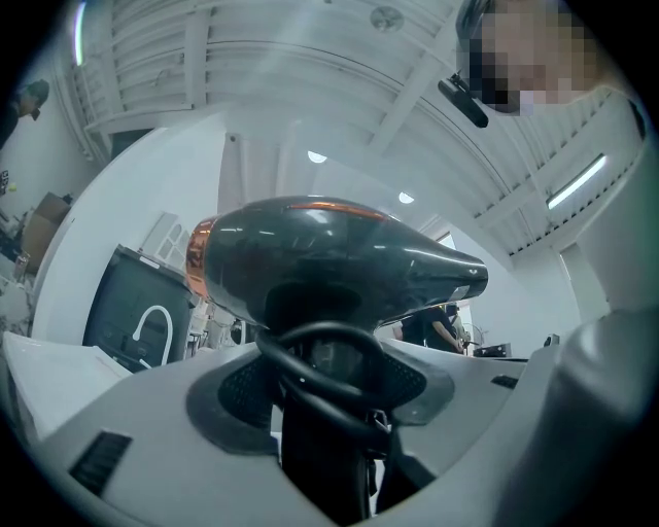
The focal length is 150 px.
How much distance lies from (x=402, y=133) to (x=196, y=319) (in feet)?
15.274

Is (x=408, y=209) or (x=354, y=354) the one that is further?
(x=408, y=209)

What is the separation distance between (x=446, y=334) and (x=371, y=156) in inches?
78.07

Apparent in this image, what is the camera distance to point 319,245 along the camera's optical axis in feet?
0.288

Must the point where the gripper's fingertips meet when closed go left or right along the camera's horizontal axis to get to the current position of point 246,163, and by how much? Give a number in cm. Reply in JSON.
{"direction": "left", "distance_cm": 295.9}

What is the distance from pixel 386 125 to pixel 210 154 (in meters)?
2.700

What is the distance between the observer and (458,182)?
1.402m

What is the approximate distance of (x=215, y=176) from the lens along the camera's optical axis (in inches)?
92.86

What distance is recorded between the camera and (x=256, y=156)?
176.89 inches

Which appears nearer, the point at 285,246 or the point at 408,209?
the point at 285,246

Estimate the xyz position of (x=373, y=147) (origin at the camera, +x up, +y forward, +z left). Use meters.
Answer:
(1.098, 1.240, -0.416)

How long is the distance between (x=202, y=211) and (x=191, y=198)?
0.470 metres

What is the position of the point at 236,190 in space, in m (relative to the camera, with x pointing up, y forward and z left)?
(2.929, 5.372, 3.730)

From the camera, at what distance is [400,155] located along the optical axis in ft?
4.259

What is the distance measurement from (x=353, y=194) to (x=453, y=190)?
14.493ft

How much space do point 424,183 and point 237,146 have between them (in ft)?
18.601

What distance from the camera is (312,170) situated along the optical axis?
195.69 inches

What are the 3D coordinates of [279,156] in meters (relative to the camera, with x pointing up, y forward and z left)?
(3.668, 4.587, 1.702)

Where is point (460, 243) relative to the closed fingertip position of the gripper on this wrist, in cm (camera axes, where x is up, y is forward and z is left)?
(65.9, 370.1, -391.6)

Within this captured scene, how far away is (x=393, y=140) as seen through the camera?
1201 mm

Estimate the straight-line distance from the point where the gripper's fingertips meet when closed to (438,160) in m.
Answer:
1.984

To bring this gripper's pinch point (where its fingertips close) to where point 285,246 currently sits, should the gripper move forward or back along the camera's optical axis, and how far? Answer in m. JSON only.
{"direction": "back", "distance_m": 0.024}

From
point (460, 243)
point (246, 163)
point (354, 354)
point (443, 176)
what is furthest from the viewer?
point (246, 163)

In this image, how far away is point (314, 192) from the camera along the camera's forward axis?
579.3 cm

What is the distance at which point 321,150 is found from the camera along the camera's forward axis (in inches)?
48.29

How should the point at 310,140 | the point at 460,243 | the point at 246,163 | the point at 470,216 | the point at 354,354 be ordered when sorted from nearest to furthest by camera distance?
the point at 354,354, the point at 310,140, the point at 470,216, the point at 460,243, the point at 246,163

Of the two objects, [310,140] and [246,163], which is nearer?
[310,140]
